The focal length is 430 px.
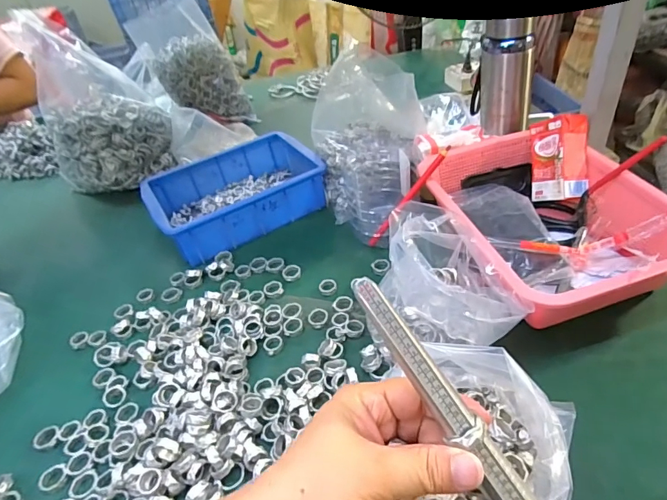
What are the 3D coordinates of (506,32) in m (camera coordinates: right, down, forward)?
(0.233, -0.292, 0.559)

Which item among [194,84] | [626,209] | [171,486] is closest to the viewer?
[171,486]

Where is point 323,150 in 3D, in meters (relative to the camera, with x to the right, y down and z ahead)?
(-0.012, -0.146, 0.636)

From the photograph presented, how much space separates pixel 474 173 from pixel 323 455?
0.488 metres

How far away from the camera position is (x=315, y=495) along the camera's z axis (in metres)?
0.194

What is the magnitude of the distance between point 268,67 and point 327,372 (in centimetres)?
238.5

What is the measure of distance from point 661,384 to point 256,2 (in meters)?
2.408

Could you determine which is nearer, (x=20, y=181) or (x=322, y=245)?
(x=322, y=245)

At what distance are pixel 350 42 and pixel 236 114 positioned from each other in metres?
1.460

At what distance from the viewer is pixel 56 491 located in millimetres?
405

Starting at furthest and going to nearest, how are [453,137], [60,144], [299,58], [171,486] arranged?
1. [299,58]
2. [60,144]
3. [453,137]
4. [171,486]

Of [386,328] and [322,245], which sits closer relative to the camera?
[386,328]

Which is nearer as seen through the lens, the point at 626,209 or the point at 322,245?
the point at 626,209

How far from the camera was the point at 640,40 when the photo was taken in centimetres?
155.6

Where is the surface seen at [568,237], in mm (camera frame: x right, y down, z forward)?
(288, -15, 504)

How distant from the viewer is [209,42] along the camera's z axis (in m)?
0.893

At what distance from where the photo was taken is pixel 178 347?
0.489 metres

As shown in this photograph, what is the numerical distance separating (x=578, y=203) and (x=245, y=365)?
0.451 metres

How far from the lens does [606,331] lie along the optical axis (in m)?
0.426

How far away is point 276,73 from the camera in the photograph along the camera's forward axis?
2451mm

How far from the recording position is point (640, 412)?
35.3 centimetres

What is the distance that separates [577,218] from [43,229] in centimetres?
83.5

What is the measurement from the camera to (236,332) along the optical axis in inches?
19.45
